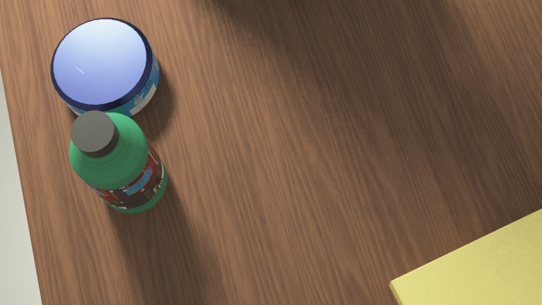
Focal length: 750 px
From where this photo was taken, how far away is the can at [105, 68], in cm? 60.8
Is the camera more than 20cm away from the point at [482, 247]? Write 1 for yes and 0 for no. 1
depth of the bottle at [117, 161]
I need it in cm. 51.9
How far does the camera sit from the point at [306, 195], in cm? 59.5
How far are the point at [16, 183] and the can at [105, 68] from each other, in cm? 101.1
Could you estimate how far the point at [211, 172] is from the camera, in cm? 60.8
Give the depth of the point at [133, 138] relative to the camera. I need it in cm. 52.9
